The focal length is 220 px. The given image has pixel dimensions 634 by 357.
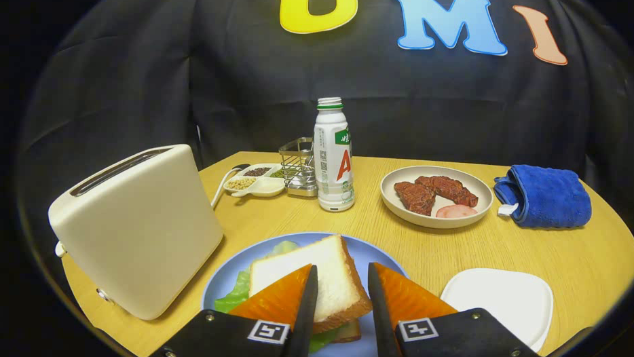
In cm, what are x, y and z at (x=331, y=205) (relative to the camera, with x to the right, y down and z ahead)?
(2.5, 5.4, 37.5)

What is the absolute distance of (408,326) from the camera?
59mm

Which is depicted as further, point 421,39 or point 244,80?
point 244,80

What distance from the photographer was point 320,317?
104 mm

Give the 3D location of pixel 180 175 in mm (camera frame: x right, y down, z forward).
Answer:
(-163, -3, 223)

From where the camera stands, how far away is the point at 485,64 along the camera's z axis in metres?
0.396

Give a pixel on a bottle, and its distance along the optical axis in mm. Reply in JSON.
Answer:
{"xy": [333, 157], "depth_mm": 338}

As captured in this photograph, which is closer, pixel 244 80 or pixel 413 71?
pixel 413 71

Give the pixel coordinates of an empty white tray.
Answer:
(504, 299)

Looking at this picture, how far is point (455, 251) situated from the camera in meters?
0.238

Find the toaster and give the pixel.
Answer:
(138, 228)

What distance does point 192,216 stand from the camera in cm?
24.0

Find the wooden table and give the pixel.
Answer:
(579, 252)

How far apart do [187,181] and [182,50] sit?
0.865 meters

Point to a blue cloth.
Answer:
(544, 196)

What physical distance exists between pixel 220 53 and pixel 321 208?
784 millimetres

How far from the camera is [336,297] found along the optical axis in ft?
0.377

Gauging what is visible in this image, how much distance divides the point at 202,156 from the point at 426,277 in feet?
3.289

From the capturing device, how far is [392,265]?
0.692 feet

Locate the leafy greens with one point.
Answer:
(236,292)

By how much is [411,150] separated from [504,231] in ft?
1.372

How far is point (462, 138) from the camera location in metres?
0.527

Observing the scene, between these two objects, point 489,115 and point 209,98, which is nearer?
point 489,115
